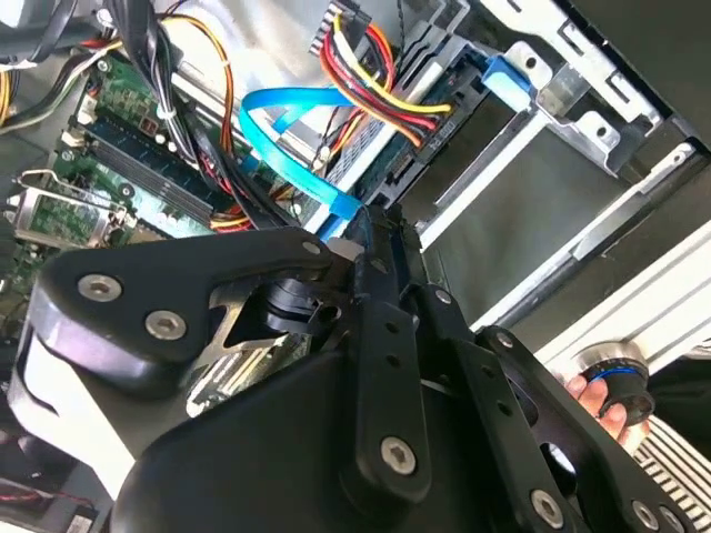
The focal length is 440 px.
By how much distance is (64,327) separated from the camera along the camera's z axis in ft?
0.206

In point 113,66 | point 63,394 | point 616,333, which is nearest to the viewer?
point 63,394

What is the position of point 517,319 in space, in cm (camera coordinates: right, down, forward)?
(6.6, 2.2, 17.6)

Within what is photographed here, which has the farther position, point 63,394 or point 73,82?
point 73,82

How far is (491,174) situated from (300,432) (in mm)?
129

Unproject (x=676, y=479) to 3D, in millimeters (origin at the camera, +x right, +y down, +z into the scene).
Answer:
(444, 296, 600)

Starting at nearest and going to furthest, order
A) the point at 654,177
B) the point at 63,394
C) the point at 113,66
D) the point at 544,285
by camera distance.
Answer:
1. the point at 63,394
2. the point at 654,177
3. the point at 544,285
4. the point at 113,66

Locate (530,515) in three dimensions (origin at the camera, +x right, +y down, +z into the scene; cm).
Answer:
(2.5, 3.6, 6.2)

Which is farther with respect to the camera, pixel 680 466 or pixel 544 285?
pixel 680 466

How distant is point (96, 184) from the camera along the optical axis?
0.316 metres

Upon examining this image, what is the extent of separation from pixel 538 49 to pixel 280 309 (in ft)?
0.380

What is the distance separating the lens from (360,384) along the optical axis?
72 mm

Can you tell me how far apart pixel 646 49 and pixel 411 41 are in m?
0.148

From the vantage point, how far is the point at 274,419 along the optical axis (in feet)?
0.219

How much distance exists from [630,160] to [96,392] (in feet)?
0.529

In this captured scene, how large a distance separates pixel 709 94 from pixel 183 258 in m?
0.153

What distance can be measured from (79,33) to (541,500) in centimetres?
28.7

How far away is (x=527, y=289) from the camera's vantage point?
0.175m

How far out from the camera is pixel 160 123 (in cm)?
29.0

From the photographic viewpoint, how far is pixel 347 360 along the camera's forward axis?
0.083 m

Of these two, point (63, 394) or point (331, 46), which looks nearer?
point (63, 394)

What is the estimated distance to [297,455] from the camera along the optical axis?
0.063 m

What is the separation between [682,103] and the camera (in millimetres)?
130
